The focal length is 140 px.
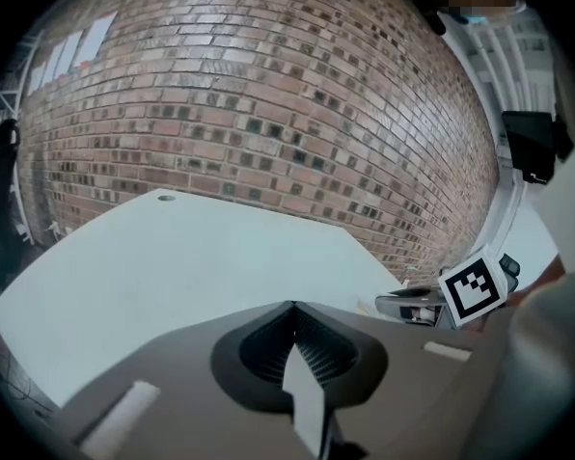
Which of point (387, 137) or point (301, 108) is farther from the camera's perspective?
point (387, 137)

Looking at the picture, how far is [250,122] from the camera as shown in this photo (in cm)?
42.4

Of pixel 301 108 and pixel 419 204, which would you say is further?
pixel 419 204

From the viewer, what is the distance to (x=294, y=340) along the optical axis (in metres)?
0.099

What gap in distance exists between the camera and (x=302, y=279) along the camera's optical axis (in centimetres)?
26.4

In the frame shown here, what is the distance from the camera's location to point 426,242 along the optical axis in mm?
883

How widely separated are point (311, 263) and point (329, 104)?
22.14 inches

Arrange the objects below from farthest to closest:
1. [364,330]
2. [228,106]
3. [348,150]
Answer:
[348,150], [228,106], [364,330]

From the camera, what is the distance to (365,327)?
0.064 metres

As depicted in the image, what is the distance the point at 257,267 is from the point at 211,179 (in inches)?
16.05

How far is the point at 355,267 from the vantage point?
1.164 ft

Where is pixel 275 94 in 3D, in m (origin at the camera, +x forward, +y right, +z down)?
(0.391, -0.044, -0.464)

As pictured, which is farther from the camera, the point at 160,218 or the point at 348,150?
the point at 348,150

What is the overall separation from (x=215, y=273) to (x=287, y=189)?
42.4 cm

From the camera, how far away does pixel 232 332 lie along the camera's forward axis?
0.062 metres

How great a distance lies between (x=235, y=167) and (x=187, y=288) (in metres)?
0.441

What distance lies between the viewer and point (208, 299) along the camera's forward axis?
16.9 cm

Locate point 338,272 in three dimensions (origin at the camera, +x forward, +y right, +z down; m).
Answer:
(0.315, 0.116, 0.098)

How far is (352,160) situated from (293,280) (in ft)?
1.768

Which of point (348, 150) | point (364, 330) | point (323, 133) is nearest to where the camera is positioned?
point (364, 330)

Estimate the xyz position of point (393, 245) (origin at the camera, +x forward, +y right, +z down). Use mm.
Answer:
(804, 677, 100)

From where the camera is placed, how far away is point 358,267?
360 millimetres

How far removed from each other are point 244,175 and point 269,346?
52.7 cm
